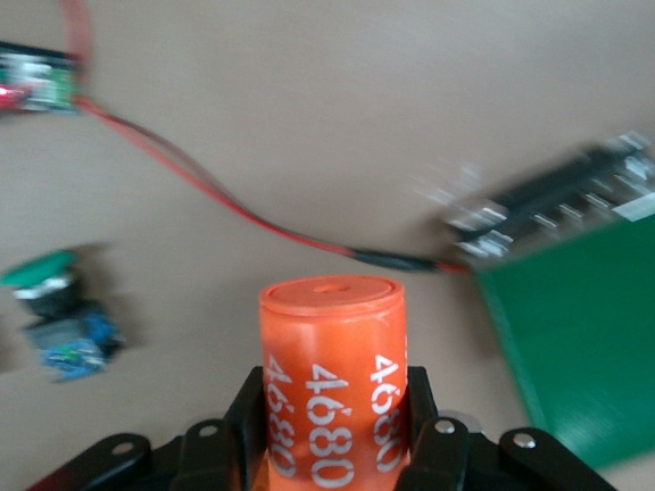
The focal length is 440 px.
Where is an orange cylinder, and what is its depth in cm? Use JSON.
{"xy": [332, 331], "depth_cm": 12.1}
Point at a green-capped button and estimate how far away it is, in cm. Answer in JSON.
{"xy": [34, 272], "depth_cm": 25.9}
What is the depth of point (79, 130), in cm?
26.9
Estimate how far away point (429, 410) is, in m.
0.126
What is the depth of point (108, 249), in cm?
28.9
